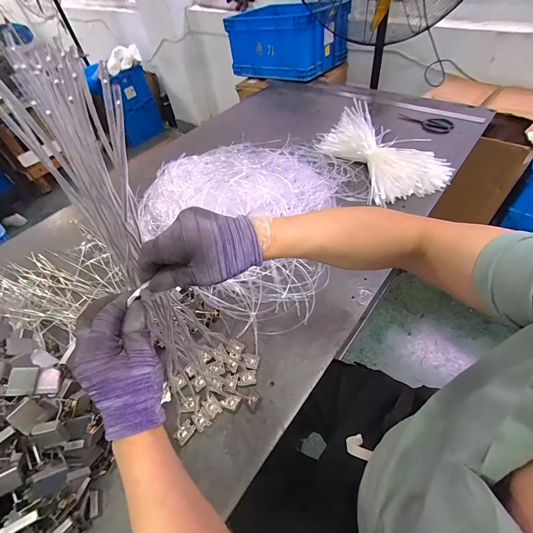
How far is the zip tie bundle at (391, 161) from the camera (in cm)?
92.6
